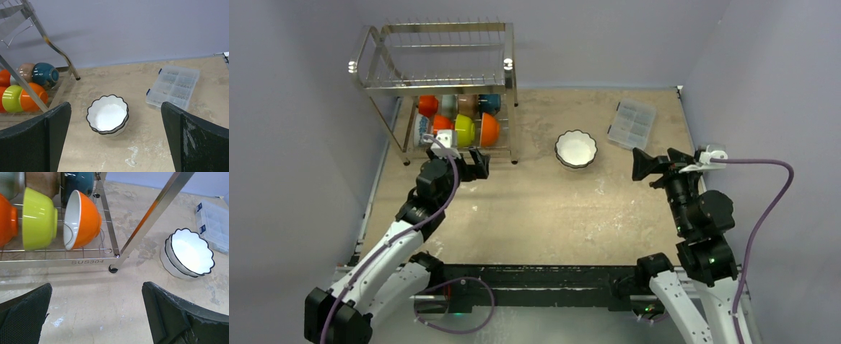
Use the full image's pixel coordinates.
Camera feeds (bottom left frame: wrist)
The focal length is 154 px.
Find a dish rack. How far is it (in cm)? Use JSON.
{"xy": [87, 262], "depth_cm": 30.9}
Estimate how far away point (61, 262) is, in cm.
28.8
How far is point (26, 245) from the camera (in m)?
0.26
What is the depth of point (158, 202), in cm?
20.5
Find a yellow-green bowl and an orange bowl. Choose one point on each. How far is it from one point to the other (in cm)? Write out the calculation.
Yellow-green bowl: at (39, 218), depth: about 24.4 cm
Orange bowl: at (84, 220), depth: about 26.3 cm
Offset in the image plane: about 6.9 cm
Depth offset = 26.3 - 24.4 = 1.9 cm
Total distance = sqrt(offset in the image plane^2 + depth offset^2) = sqrt(6.9^2 + 1.9^2) = 7.2 cm
